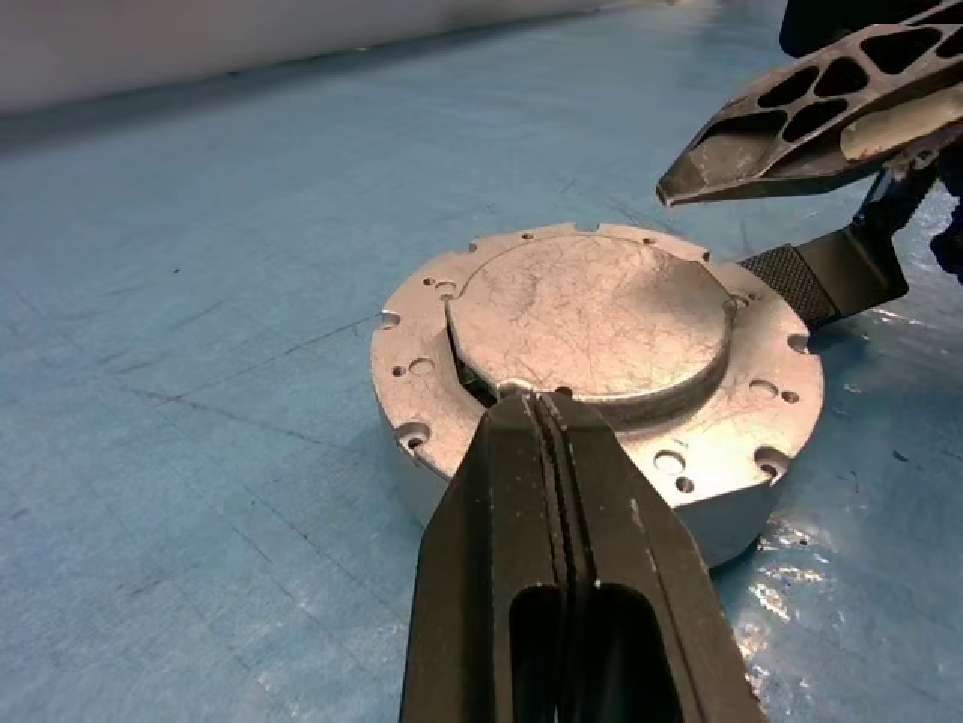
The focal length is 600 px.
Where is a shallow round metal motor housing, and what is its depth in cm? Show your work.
Position in the image: (617, 317)
Opposite edges: (371, 349), (816, 419)
Size in pixels = sqrt((816 - 371)^2 + (419 - 349)^2) = 450 px
Physical size ≈ 9.3 cm
Distance = focal length * physical size / size in pixels = 600 * 9.3 / 450 = 12.4 cm
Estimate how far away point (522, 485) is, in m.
0.07
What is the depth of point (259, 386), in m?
0.18
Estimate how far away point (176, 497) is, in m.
0.14
